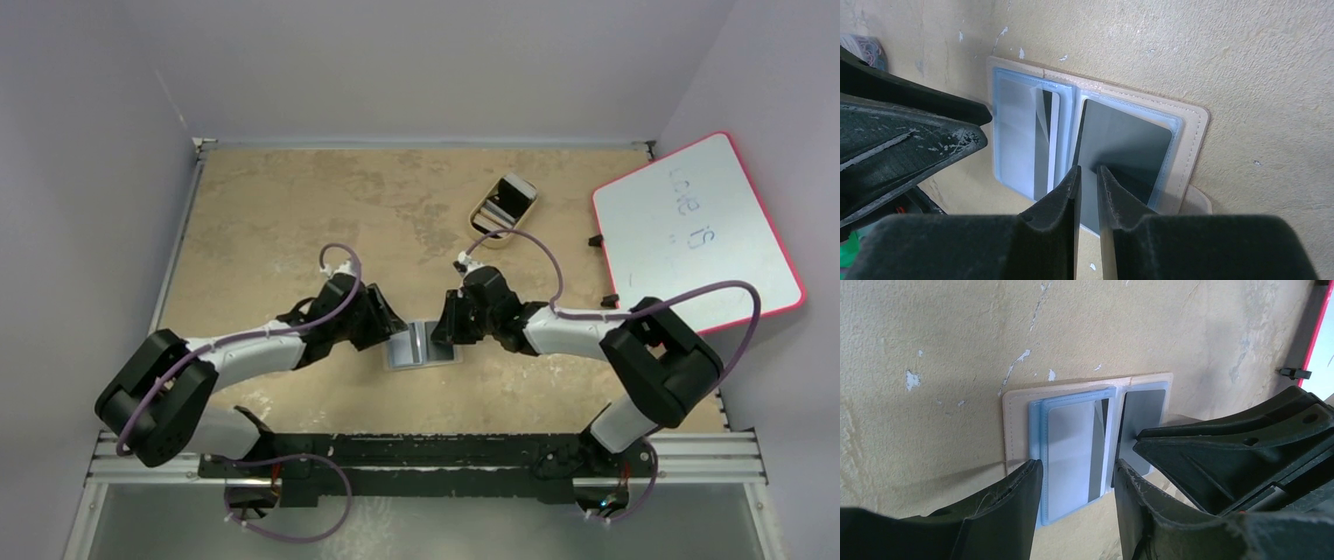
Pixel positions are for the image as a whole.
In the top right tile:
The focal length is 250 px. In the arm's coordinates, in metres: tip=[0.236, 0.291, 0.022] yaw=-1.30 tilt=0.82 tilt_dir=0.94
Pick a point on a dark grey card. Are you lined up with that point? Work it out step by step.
Dark grey card: at (1125, 152)
Spot straight below the gripper: (1097, 165)
Gap right in the picture ≈ 0.019 m
Gap up in the picture ≈ 0.012 m
Picture right, in the arm's axes = (cos(yaw), sin(yaw)) = (cos(-1.30), sin(-1.30)) = (0.267, -0.964)
Picture up, in the arm's axes = (-sin(yaw), cos(yaw)) = (0.964, 0.267)
Move = gap right · picture right + gap up · picture up = 0.019 · (0.267, -0.964) + 0.012 · (0.964, 0.267) = (0.017, -0.015) m
Goal = tip + move = (0.236, 0.291) + (0.017, -0.015) = (0.253, 0.276) m
Distance to move = √(0.017² + (-0.015)²) = 0.023 m
Lined up (within 0.02 m)? 0.023 ≥ 0.02, so no
